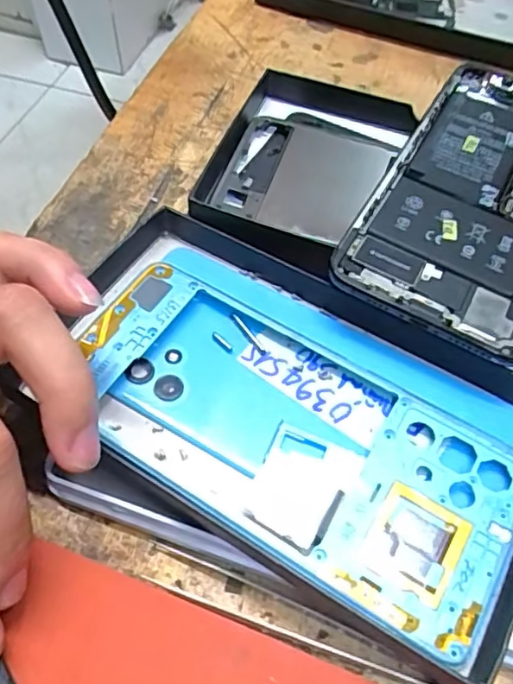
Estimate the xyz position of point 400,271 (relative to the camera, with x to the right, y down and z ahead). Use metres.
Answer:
(0.051, -0.025, 0.213)

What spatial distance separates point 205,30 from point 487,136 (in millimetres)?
202

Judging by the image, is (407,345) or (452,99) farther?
(452,99)

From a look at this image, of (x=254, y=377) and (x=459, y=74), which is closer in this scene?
(x=254, y=377)

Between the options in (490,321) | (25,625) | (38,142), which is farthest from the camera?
(38,142)

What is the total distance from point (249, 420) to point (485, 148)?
0.15 meters

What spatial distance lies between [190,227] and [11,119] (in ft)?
4.39

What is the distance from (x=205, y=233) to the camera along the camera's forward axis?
240 mm

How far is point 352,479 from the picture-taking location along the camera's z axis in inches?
7.47

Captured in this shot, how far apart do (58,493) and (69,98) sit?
1.42 m

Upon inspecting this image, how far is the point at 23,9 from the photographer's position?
4.548 feet

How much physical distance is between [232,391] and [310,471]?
0.04 meters

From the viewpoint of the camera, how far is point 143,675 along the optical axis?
0.17 m

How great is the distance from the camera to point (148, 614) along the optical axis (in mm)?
182

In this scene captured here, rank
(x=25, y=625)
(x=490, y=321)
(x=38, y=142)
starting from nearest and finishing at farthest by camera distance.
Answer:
1. (x=25, y=625)
2. (x=490, y=321)
3. (x=38, y=142)

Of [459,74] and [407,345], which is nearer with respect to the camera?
[407,345]

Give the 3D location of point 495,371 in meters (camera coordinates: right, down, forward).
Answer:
(0.082, 0.010, 0.206)

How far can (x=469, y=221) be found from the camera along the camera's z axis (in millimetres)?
226

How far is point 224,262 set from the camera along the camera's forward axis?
24.3 centimetres

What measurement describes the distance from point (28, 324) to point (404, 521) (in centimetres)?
12.3

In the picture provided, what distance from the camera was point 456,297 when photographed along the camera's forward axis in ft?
0.69

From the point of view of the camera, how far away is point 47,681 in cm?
17.1

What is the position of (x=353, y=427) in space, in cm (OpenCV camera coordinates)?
(3.3, 2.9, 20.4)
